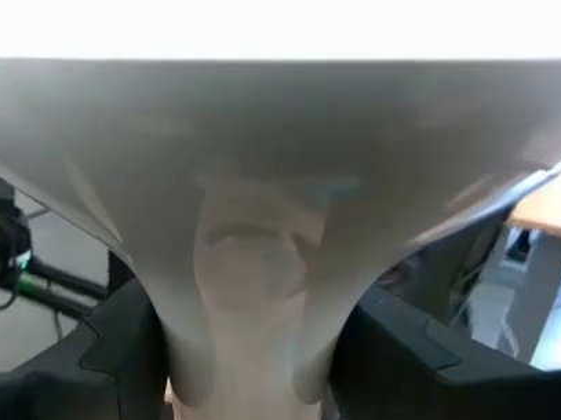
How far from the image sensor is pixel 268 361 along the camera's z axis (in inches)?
3.07

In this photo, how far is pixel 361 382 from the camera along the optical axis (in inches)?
3.42

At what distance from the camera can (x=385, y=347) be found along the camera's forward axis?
3.14 inches

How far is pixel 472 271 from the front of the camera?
45.0cm

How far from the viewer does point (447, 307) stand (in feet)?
1.448

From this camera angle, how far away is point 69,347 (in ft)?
0.224

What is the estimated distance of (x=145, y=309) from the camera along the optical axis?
3.26 inches

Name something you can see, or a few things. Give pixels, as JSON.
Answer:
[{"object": "bulb", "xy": [244, 143]}]
